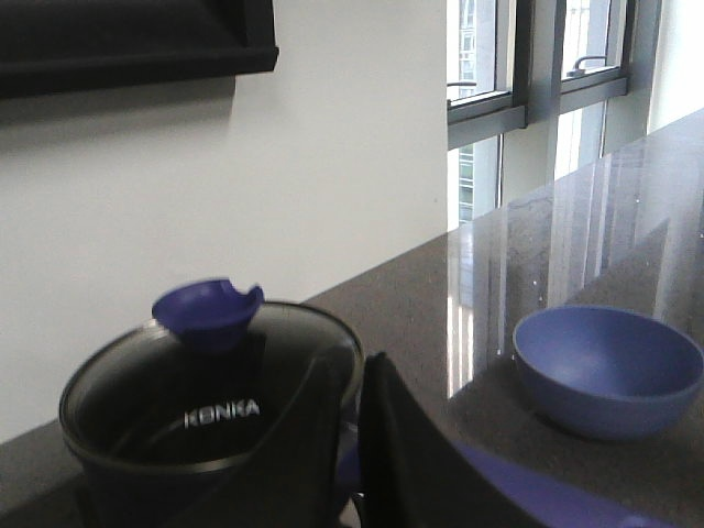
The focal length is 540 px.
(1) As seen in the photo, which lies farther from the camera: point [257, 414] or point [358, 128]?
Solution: Point [358, 128].
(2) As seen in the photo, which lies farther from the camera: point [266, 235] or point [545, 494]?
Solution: Point [266, 235].
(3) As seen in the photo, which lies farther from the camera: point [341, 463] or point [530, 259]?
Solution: Point [530, 259].
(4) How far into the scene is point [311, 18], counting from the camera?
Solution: I'd say 0.601 metres.
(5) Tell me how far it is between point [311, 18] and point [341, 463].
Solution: It comes to 0.491 metres.
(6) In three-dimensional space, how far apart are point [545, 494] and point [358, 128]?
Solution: About 0.536 metres apart.
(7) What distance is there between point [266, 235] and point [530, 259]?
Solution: About 0.386 metres, straight-line.
